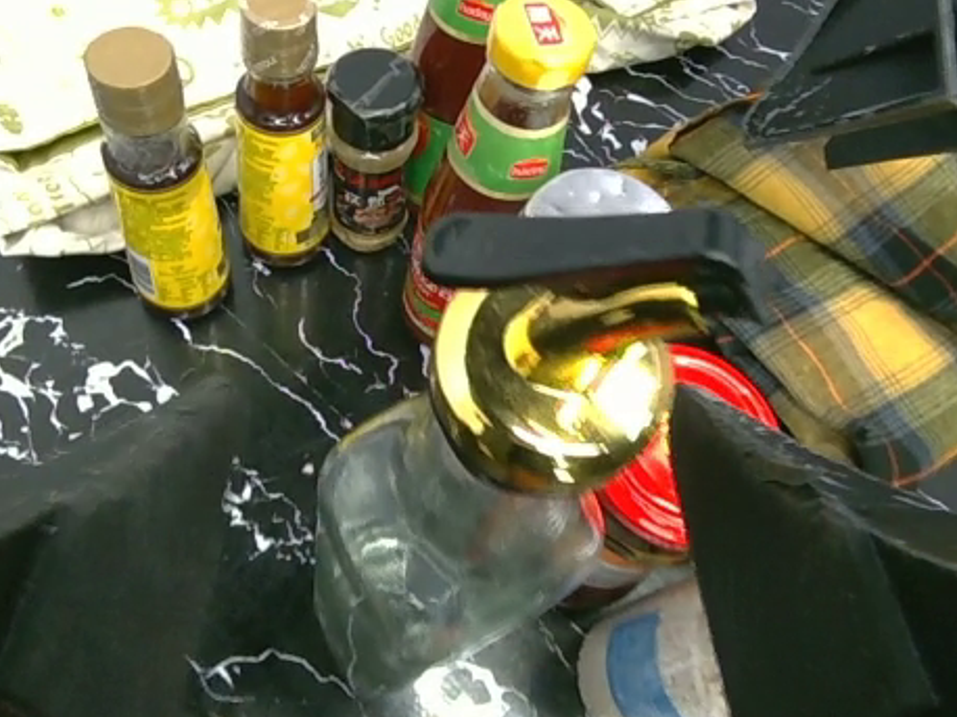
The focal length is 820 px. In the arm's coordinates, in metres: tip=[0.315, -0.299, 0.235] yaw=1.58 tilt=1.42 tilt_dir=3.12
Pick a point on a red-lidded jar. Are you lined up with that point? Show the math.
Red-lidded jar: at (646, 538)
Going straight down, the gripper lands at: (456, 406)
Offset right in the picture ≈ 0.073 m
Offset up in the picture ≈ 0.006 m, after correcting for the viewing angle (in raw pixels, the point is below the landing spot)
Picture right, in the arm's axes = (cos(yaw), sin(yaw)) = (cos(1.58), sin(1.58)) = (-0.009, 1.000)
Picture up, in the arm's axes = (-sin(yaw), cos(yaw)) = (-1.000, -0.009)
Move = offset right × picture right + offset up × picture up = 0.073 × (-0.009, 1.000) + 0.006 × (-1.000, -0.009) = (-0.007, 0.073) m
Goal = tip + move = (0.315, -0.299) + (-0.007, 0.073) = (0.308, -0.226) m
Length of the move = √((-0.007)² + 0.073²) = 0.073 m
Lined up (within 0.02 m)? 0.073 ≥ 0.02, so no
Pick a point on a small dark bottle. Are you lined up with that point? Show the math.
Small dark bottle: at (151, 141)
Going straight down, the gripper lands at: (456, 406)
Offset right in the picture ≈ -0.096 m
Offset up in the picture ≈ 0.135 m
Picture right, in the arm's axes = (cos(yaw), sin(yaw)) = (cos(1.58), sin(1.58)) = (-0.009, 1.000)
Picture up, in the arm's axes = (-sin(yaw), cos(yaw)) = (-1.000, -0.009)
Move = offset right × picture right + offset up × picture up = -0.096 × (-0.009, 1.000) + 0.135 × (-1.000, -0.009) = (-0.134, -0.097) m
Goal = tip + move = (0.315, -0.299) + (-0.134, -0.097) = (0.181, -0.396) m
Length of the move = √((-0.134)² + (-0.097)²) = 0.165 m
Lined up (within 0.02 m)? 0.165 ≥ 0.02, so no
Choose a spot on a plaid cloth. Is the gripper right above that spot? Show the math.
Plaid cloth: at (953, 293)
Going straight down, the gripper lands at: (456, 406)
Offset right in the picture ≈ 0.290 m
Offset up in the picture ≈ 0.164 m
Picture right, in the arm's axes = (cos(yaw), sin(yaw)) = (cos(1.58), sin(1.58)) = (-0.009, 1.000)
Picture up, in the arm's axes = (-sin(yaw), cos(yaw)) = (-1.000, -0.009)
Move = offset right × picture right + offset up × picture up = 0.290 × (-0.009, 1.000) + 0.164 × (-1.000, -0.009) = (-0.167, 0.289) m
Goal = tip + move = (0.315, -0.299) + (-0.167, 0.289) = (0.148, -0.010) m
Length of the move = √((-0.167)² + 0.289²) = 0.334 m
Lined up (within 0.02 m)? 0.334 ≥ 0.02, so no
